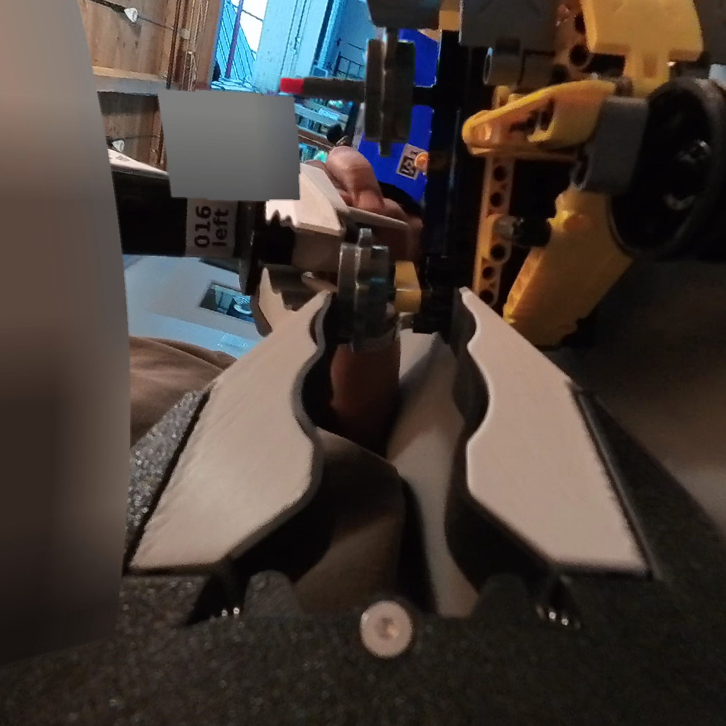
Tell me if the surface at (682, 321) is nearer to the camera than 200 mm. Yes
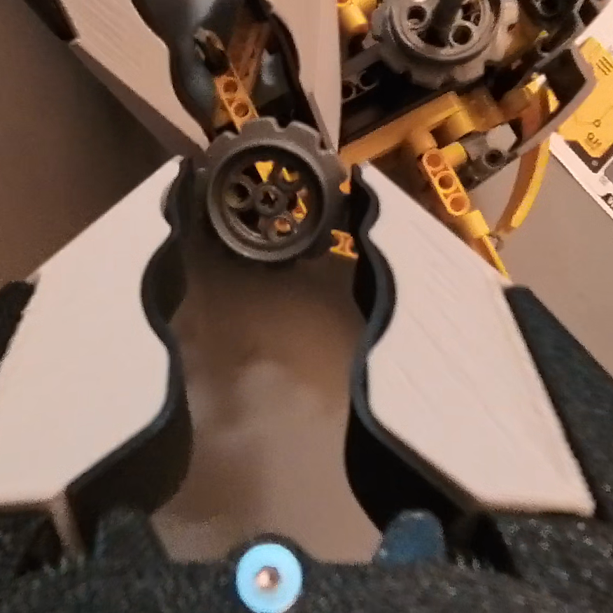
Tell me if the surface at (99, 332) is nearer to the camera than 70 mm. No
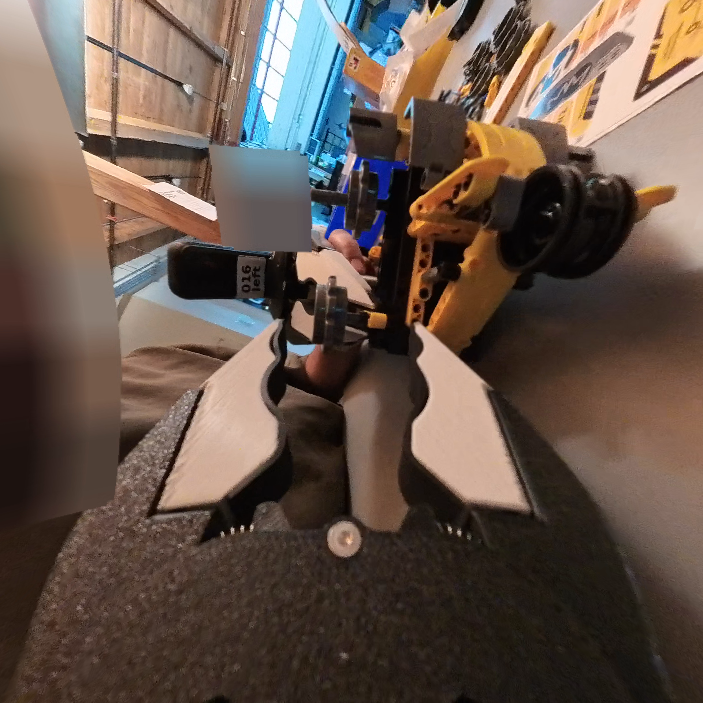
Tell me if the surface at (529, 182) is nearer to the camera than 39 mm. No
